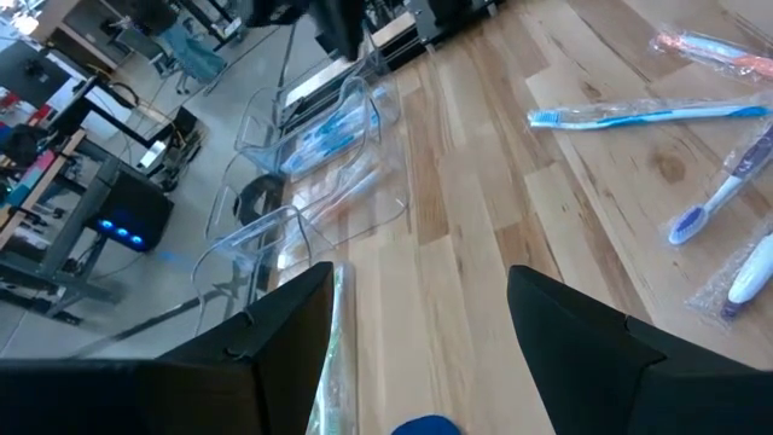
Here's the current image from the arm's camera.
### Camera view: the whitish toothbrush at <548, 119> left or right of the gripper?
Right.

### Where does the whitish toothbrush at <548, 119> lie vertically with respect to the gripper's line of approach, according to the wrist camera (centimetres)?
1.6 cm up.

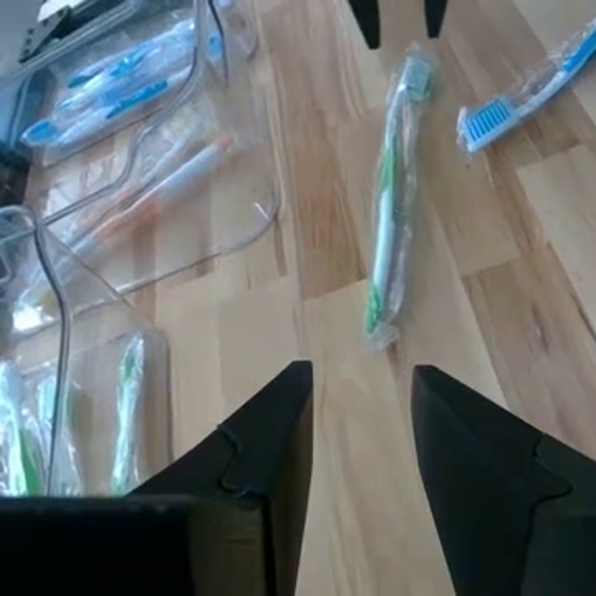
### Camera view: the toothbrush at <485, 123> left or right of the gripper?
Right.

### Where does the toothbrush at <485, 123> lie vertically with respect to the gripper's line of approach, according to the wrist camera (centimetres)?
4.8 cm up.

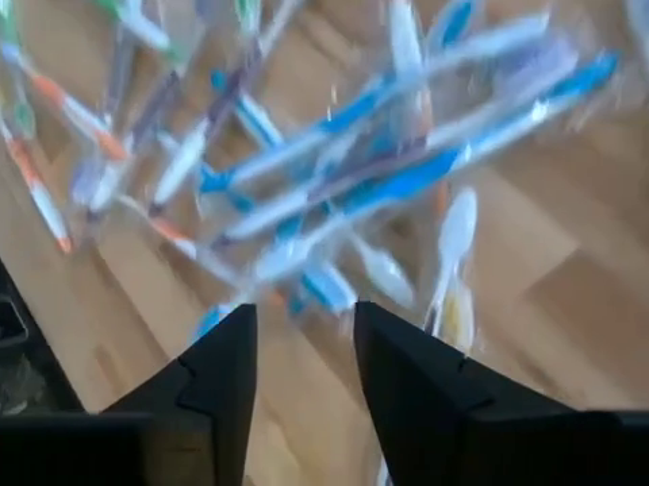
### Camera view: the toothbrush at <16, 149> left or right of the gripper?
Left.

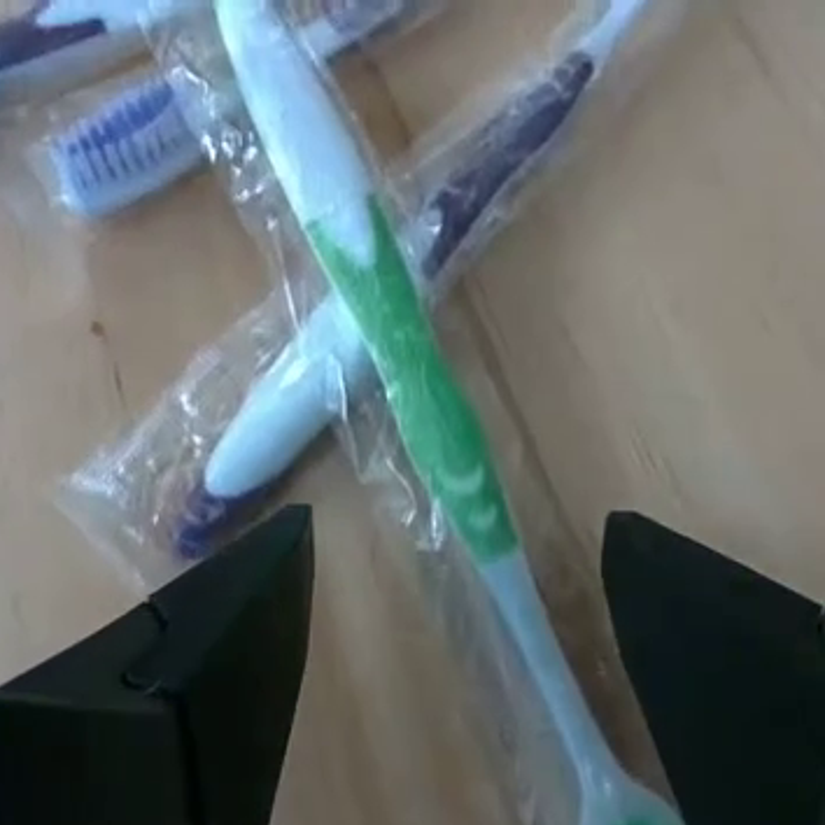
### Camera view: the toothbrush at <332, 196> left or right of the gripper?
Left.

